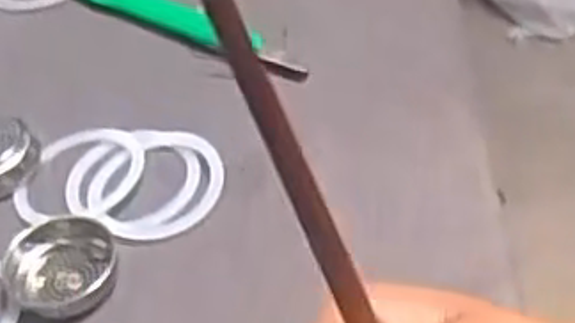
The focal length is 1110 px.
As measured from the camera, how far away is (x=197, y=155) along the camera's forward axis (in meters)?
0.482

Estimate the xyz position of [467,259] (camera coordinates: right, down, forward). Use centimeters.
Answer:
(6.9, 3.7, 41.9)

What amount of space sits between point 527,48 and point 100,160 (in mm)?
1131

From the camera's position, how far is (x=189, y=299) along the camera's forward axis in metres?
0.436

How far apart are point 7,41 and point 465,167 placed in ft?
0.809

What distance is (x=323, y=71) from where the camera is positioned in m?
0.513

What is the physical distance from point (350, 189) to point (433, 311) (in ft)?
0.717

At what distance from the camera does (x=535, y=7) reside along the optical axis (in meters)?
1.545

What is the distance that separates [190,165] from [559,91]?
1074 mm

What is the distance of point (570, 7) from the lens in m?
1.529

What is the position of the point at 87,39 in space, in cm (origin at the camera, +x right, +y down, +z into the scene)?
(-9.8, -5.9, 55.2)

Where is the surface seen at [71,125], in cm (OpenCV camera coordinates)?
(-9.8, -1.6, 50.9)

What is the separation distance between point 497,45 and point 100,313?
118.2cm

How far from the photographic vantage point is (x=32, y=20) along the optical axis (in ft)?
1.870

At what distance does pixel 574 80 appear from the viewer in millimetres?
1485

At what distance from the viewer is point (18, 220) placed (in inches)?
18.61

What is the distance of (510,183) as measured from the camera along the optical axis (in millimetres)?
1343
